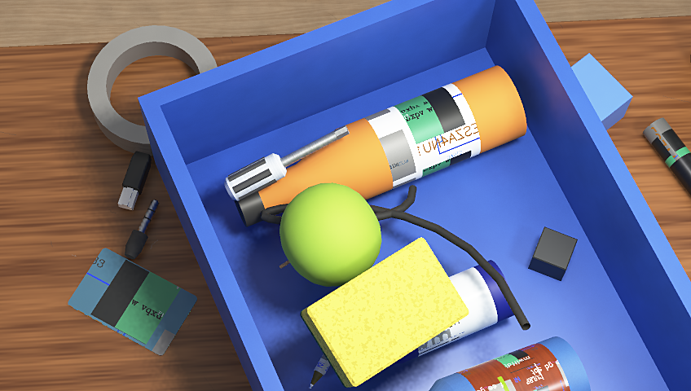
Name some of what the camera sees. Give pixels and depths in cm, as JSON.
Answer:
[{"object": "plug", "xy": [134, 179], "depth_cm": 114.2}, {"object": "bottle", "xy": [406, 142], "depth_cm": 110.6}]

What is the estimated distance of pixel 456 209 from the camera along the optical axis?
1.149 meters

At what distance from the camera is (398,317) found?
99.8 centimetres

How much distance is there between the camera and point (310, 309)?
0.989 metres

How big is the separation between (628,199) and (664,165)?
155 millimetres

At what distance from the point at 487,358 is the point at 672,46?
0.315 metres

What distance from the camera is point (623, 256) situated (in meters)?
1.077

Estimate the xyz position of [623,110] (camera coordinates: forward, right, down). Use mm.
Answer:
(1165, 223, -68)

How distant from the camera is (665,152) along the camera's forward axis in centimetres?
115.5

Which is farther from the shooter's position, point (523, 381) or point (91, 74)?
point (91, 74)

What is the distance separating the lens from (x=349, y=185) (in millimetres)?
1106

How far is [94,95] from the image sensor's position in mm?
1158

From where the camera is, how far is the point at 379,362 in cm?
99.1

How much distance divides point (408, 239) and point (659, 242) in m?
0.210

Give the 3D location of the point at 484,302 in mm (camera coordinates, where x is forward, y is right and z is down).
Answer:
(1075, 103, 79)

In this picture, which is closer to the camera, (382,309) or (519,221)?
(382,309)

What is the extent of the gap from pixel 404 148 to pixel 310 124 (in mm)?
103
